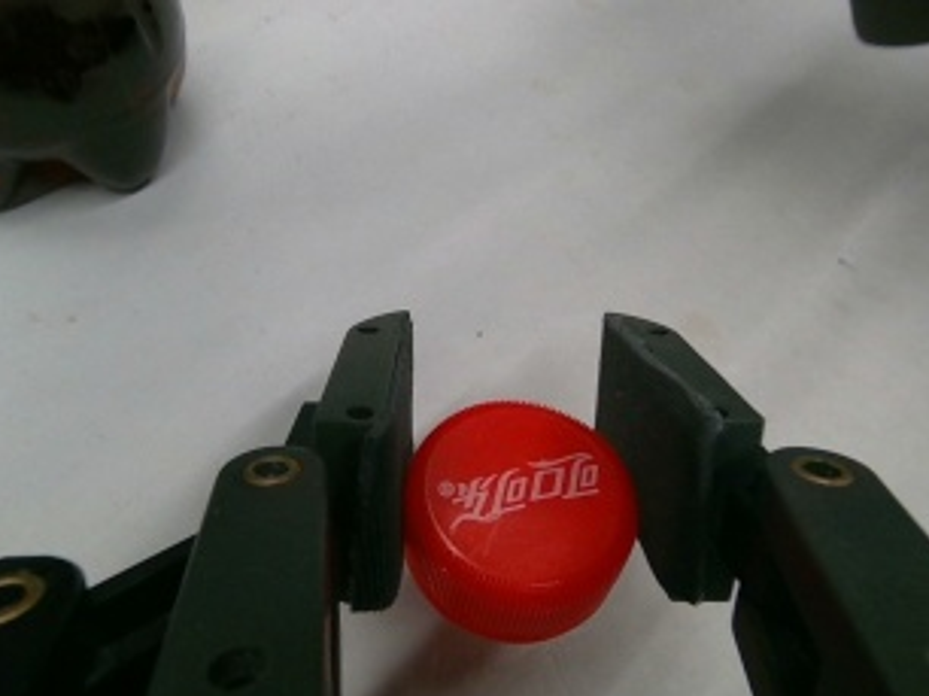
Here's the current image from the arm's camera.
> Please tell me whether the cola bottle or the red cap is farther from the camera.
The farther one is the cola bottle.
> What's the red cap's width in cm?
That'd be about 2.7 cm.
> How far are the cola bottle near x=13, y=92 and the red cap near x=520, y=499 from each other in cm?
Looks like 10.2 cm.
